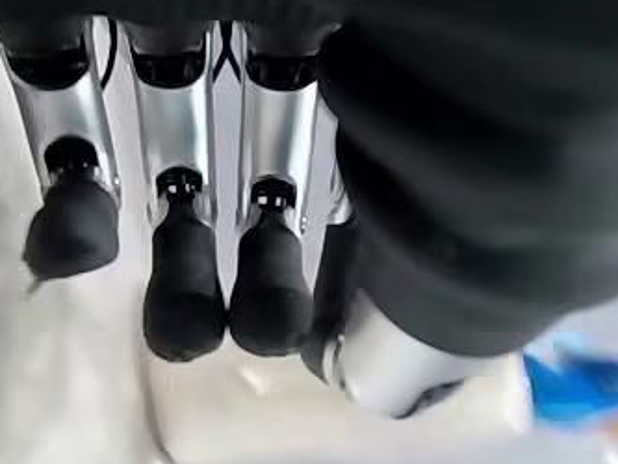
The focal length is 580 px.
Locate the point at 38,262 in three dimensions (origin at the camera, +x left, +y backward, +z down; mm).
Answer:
(50, -101, 6)

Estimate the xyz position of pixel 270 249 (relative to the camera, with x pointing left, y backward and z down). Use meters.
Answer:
(0.009, -0.123, 0.004)

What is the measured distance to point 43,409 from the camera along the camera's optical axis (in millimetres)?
115

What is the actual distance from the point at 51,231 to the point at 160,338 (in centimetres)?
3.0

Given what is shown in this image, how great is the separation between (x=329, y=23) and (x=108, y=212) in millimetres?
61

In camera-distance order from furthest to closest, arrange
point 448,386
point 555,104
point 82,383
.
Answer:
point 82,383, point 448,386, point 555,104

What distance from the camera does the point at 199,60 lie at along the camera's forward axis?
117 mm

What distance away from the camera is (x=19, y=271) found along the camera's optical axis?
11.6cm

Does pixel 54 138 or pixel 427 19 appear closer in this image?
pixel 427 19

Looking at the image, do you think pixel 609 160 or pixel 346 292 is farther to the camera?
pixel 346 292

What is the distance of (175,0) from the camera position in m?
0.074

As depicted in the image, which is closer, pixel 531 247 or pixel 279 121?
pixel 531 247

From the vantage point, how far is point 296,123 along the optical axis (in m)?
0.122

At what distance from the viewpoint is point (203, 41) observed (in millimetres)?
111

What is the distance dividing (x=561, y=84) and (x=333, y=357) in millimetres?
71

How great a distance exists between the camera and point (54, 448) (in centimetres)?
11.8

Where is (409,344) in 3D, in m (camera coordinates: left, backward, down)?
(-0.015, -0.088, 0.017)

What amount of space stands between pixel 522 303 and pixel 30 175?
11.2 cm

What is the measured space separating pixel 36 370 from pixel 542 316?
3.83 inches

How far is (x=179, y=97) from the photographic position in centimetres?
12.2

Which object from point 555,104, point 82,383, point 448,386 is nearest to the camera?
point 555,104

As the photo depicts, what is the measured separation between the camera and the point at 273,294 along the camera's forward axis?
114 mm

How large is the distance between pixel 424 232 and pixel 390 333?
0.026 m
